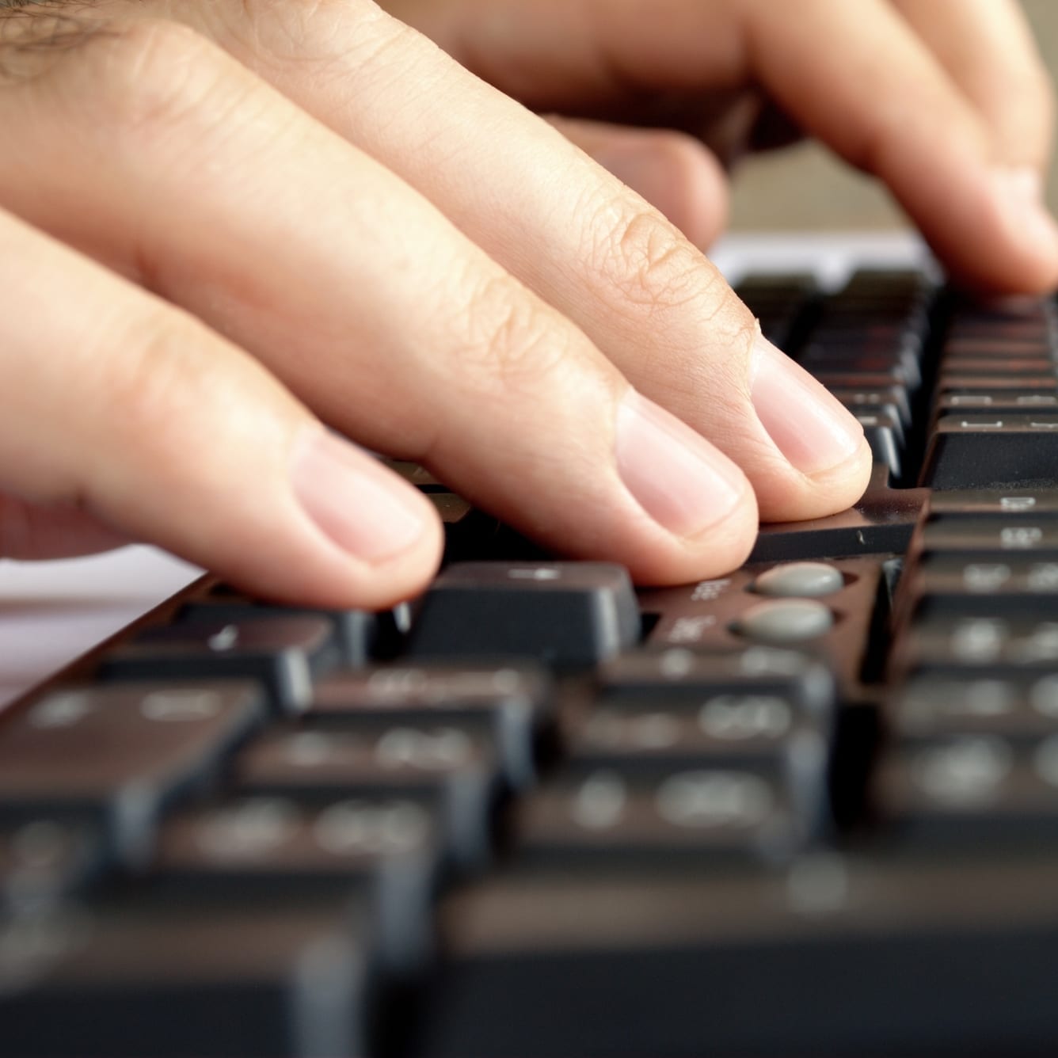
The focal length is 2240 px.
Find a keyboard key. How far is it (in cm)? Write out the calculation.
Position in the image: (231, 654)
Opposite edges: (104, 657), (339, 654)
Size in pixels = √((339 − 104)² + (657 − 654)²) = 235 px
Actual size ≈ 1.5 cm
Depth = focal length × actual size ÷ size in pixels = 2240 × 1.5 ÷ 235 = 14.3 cm
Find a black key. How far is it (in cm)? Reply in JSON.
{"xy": [1029, 793], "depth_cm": 12.2}
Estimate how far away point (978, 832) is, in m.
0.121
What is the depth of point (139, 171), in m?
0.179
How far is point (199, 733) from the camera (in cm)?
13.3
